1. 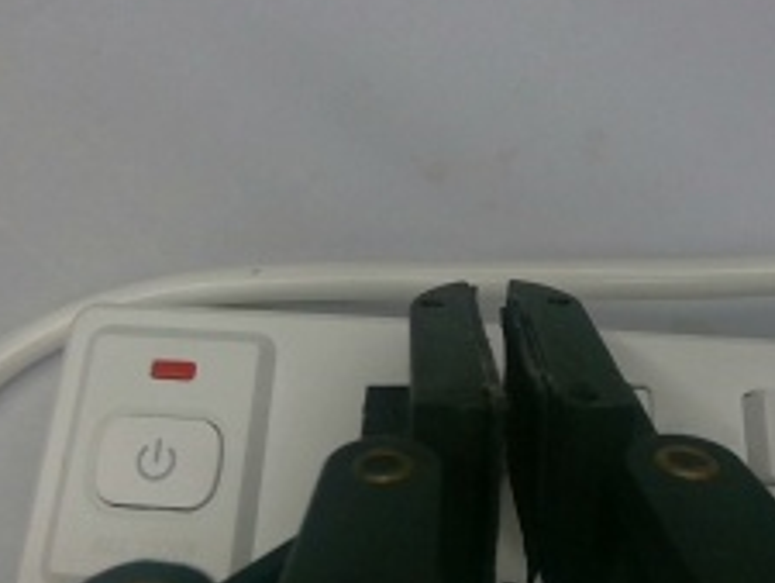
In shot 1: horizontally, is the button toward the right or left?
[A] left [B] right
A
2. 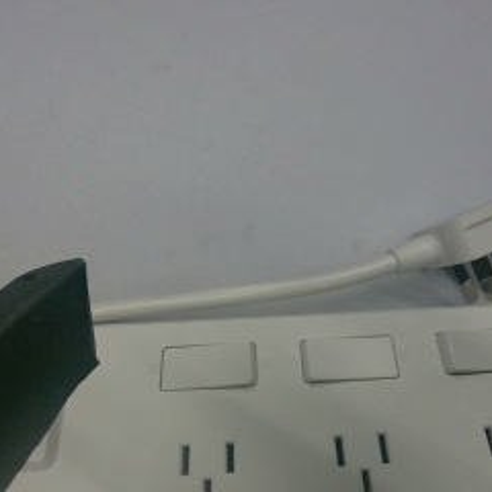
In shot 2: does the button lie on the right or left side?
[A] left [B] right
B
